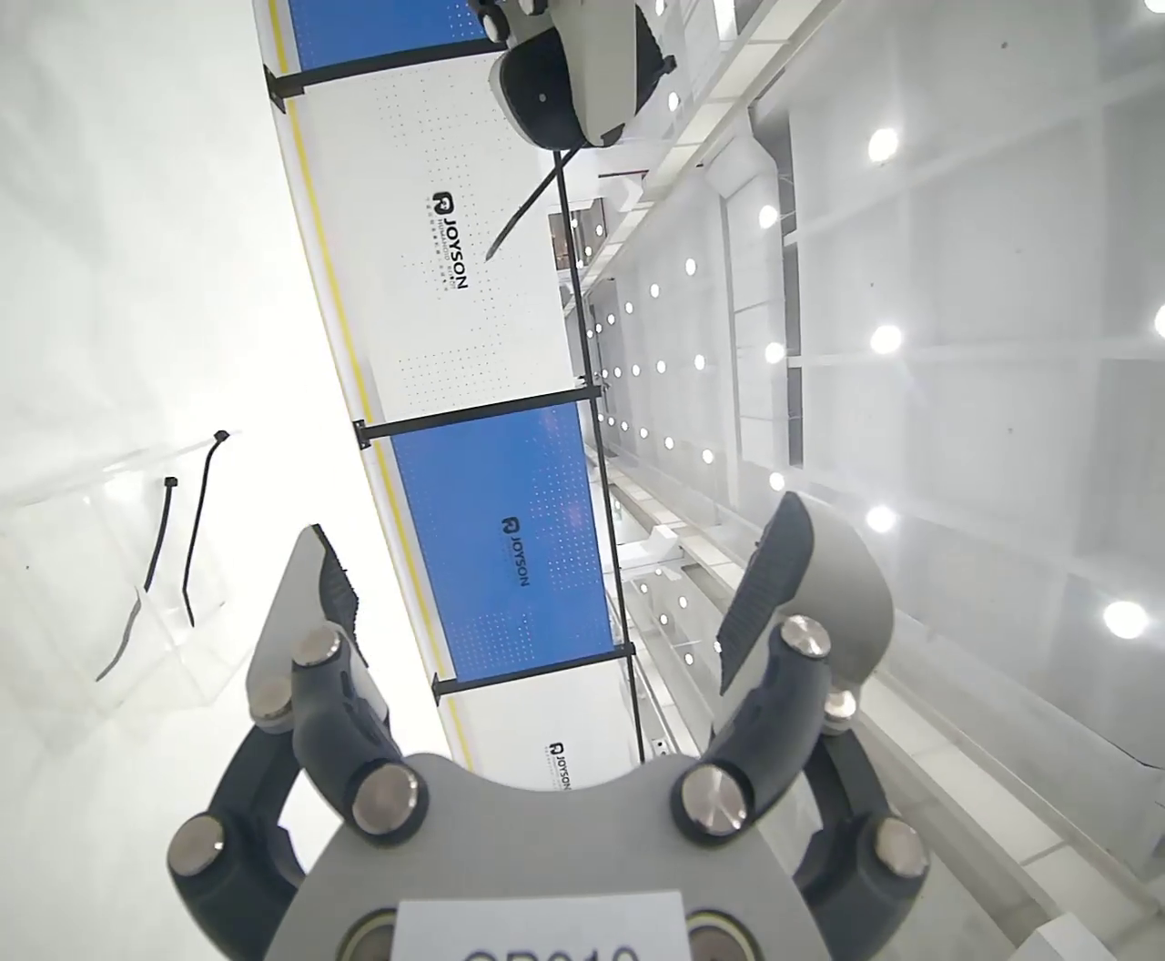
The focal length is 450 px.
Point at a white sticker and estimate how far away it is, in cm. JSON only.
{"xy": [612, 925], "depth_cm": 4.7}
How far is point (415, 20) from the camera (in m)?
1.322
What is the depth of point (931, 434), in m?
3.746
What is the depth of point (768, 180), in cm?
465.2
